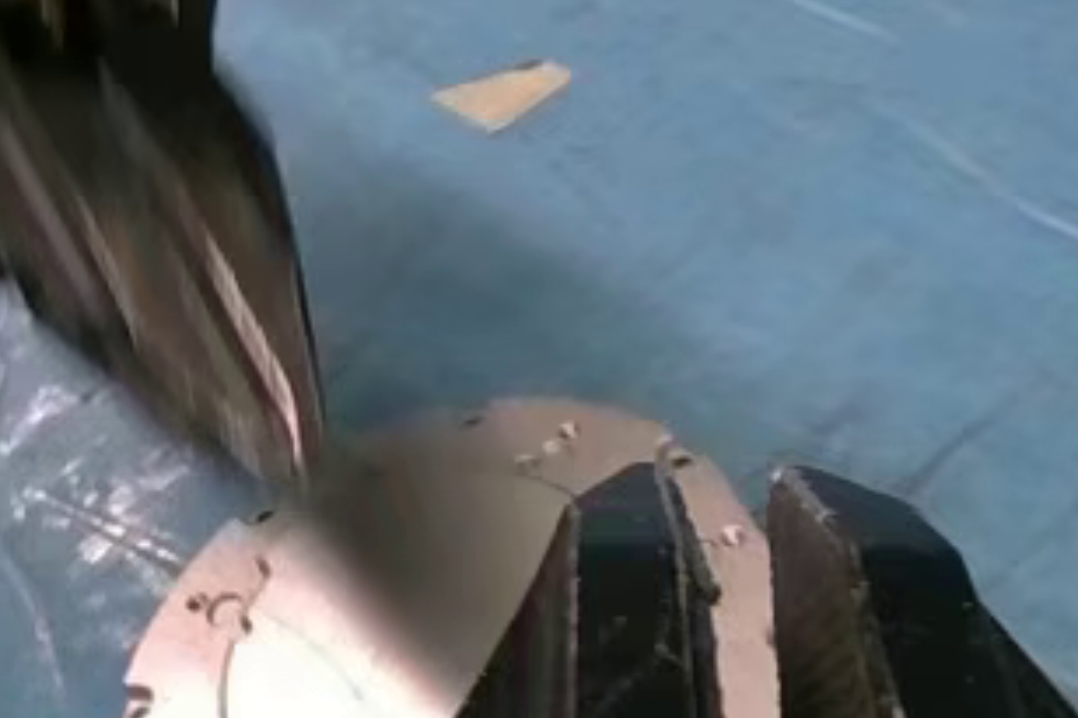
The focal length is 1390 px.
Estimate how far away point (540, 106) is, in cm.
31.4
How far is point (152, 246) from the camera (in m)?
0.141
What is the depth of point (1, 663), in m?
0.251
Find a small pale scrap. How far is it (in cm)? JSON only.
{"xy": [495, 99], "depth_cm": 32.1}
